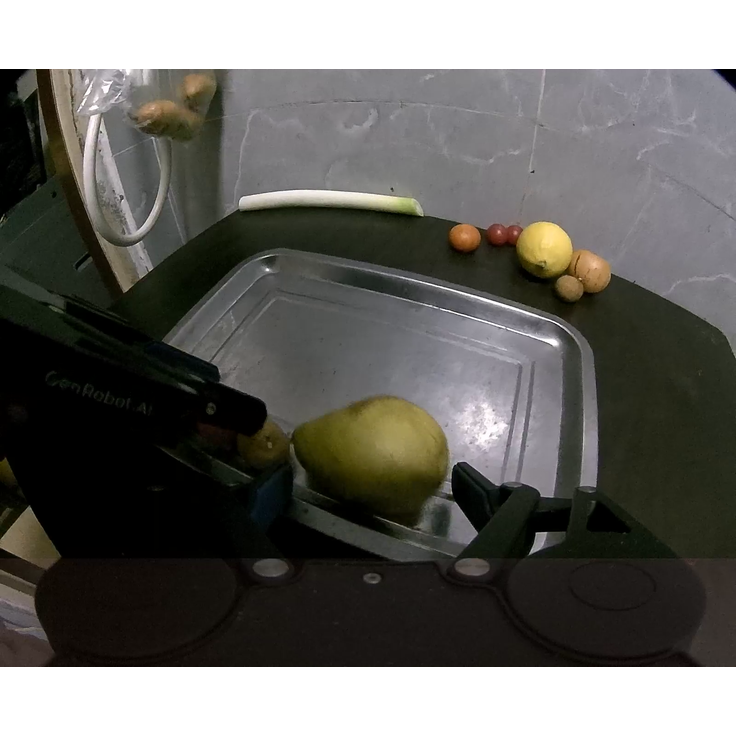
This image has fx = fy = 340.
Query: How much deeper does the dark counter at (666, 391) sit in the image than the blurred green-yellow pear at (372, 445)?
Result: The gap is 8.7 cm.
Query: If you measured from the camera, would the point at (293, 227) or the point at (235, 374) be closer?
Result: The point at (235, 374) is in front.
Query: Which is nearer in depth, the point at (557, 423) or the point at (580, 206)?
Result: The point at (557, 423) sits closer.
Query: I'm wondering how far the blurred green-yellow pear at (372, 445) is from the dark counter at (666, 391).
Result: They're about 25.7 cm apart.
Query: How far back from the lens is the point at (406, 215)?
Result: It's 36.1 cm away.
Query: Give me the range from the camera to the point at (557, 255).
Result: Around 25.0 cm.
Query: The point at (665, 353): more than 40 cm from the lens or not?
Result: no
